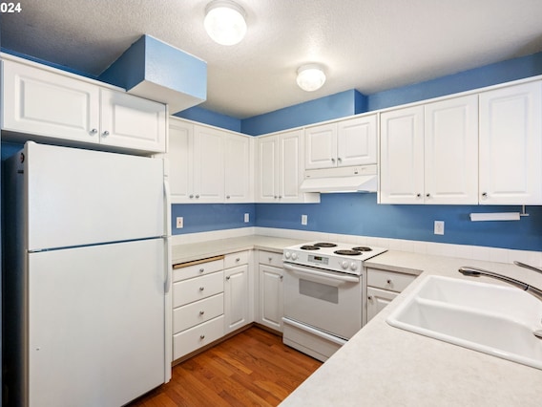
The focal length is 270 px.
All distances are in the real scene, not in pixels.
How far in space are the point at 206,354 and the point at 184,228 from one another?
4.23 ft

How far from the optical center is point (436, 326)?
123 cm

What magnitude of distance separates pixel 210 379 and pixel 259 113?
117 inches

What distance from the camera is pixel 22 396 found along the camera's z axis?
150cm

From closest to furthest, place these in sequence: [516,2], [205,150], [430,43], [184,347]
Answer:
[516,2] < [430,43] < [184,347] < [205,150]

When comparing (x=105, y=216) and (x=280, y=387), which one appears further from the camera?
(x=280, y=387)

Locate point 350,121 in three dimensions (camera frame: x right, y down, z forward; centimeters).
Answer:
(77, -78, 252)

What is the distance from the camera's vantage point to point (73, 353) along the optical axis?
5.17 feet

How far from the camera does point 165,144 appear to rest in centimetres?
214

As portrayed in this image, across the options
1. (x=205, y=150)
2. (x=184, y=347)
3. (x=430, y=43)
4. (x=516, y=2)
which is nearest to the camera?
(x=516, y=2)

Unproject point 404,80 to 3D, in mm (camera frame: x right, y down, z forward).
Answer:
(1263, -1160, 2465)

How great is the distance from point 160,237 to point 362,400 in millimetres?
1678

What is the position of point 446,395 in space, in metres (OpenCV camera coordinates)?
(0.44, 0.48, 0.65)

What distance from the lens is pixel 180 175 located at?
106 inches

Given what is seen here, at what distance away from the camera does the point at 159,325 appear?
6.41ft

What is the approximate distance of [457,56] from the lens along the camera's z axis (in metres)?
2.03

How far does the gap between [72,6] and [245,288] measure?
254 centimetres

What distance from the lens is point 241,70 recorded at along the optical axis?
2.35 m

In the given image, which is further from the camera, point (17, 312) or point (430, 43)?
point (430, 43)

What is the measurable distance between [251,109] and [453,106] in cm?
222

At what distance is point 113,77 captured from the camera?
2208 millimetres

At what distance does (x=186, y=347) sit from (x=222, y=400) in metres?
0.59

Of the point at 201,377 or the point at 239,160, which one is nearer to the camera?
the point at 201,377
